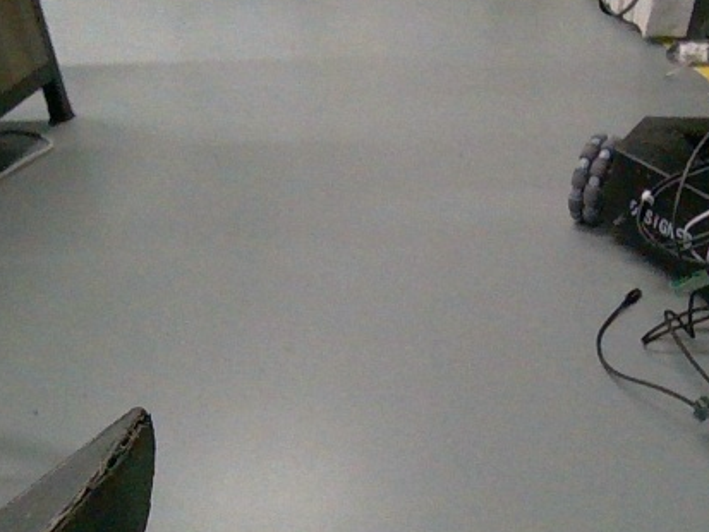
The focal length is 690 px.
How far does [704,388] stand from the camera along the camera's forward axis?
32.14 inches

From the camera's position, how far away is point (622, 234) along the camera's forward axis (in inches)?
41.57

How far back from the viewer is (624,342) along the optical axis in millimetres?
900

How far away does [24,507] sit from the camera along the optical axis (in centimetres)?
7.7

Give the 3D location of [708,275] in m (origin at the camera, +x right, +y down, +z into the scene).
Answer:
(0.473, 0.013, 0.894)

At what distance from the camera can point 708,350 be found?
87.0cm

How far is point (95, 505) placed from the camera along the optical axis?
81 millimetres

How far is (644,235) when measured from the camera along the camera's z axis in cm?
99.3

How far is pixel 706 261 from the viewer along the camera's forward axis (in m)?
0.884

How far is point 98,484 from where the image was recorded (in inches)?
3.22
